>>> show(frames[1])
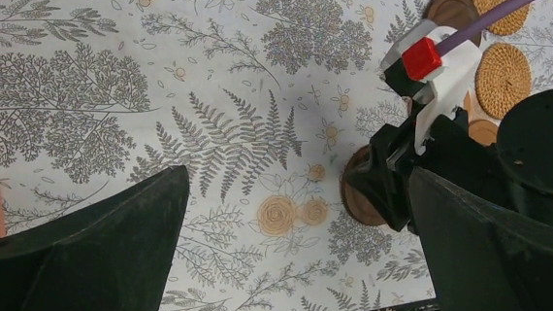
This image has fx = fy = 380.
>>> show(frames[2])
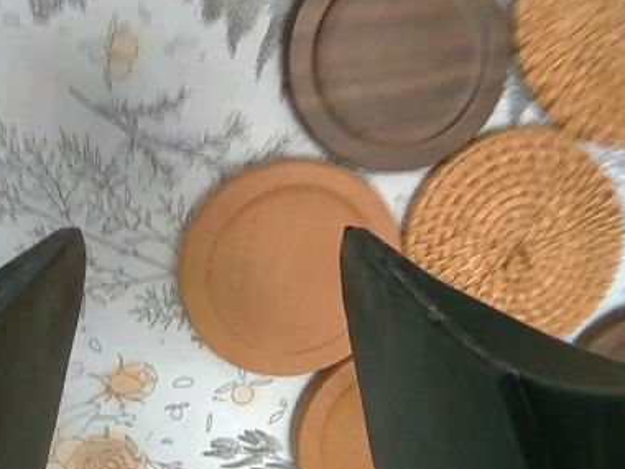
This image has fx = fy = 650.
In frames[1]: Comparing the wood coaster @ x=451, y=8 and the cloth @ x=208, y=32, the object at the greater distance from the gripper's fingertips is the wood coaster.
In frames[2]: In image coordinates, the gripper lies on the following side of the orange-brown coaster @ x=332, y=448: left.
